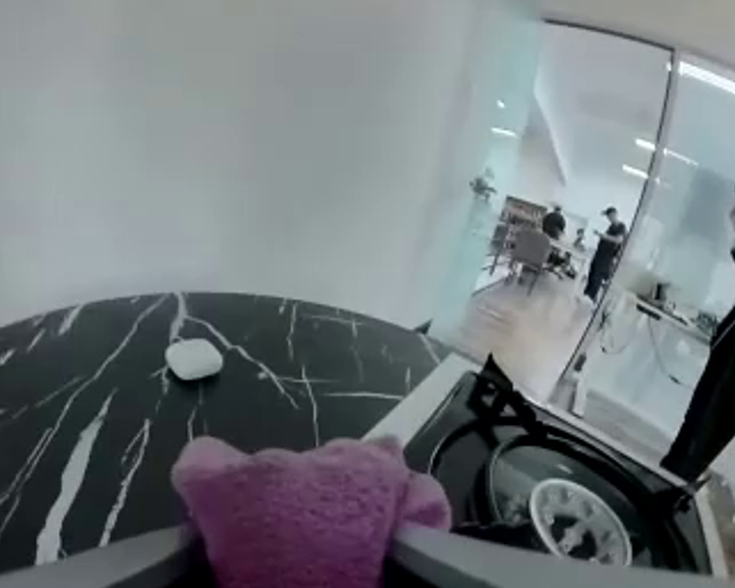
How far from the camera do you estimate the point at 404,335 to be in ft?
1.739

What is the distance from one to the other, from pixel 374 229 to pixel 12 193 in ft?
3.459

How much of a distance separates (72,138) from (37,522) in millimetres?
593

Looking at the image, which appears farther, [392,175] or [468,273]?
[468,273]

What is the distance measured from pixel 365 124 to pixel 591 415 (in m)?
2.093

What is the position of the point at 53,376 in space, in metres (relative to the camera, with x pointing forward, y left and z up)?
(0.230, 0.286, -0.069)

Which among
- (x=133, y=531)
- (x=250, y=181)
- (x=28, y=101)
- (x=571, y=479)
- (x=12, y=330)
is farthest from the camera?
(x=250, y=181)

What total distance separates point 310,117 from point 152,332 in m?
0.714

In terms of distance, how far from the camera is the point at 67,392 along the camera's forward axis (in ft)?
0.723

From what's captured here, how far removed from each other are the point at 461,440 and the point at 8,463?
310mm

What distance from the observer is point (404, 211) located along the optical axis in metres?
1.366

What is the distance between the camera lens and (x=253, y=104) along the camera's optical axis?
0.701 metres

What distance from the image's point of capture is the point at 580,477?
0.196 metres

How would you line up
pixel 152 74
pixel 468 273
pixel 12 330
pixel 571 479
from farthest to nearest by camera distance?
pixel 468 273, pixel 152 74, pixel 12 330, pixel 571 479

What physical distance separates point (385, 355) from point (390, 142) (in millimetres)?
916

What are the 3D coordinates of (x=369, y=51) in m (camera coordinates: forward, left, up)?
(0.924, -0.031, 0.698)

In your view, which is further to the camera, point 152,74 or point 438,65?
point 438,65

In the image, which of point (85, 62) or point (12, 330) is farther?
point (85, 62)

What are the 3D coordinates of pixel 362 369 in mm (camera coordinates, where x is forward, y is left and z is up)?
(402, 4, -89)

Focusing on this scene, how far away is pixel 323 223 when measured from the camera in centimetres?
103.4

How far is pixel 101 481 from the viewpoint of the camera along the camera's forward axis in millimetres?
164

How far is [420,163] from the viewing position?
1.344m

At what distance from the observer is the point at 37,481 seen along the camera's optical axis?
141 millimetres
